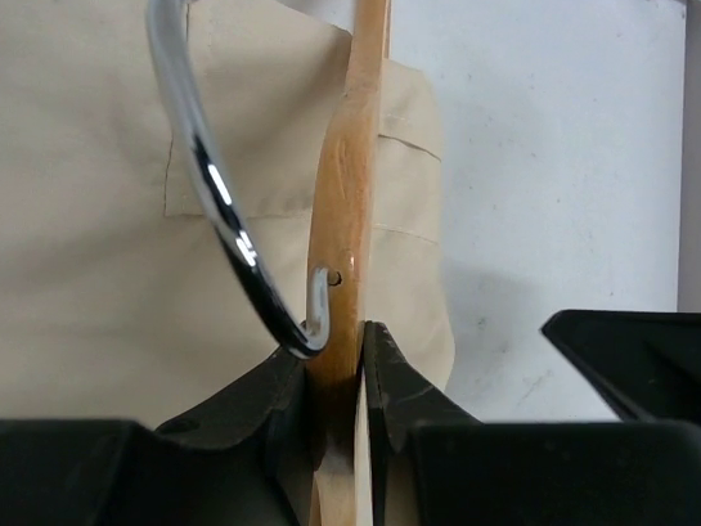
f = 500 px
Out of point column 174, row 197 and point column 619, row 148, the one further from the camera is point column 619, row 148.
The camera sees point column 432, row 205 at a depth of 9.2in.
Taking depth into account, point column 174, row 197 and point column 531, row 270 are 10.5in apart.
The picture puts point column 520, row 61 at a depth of 14.4in.
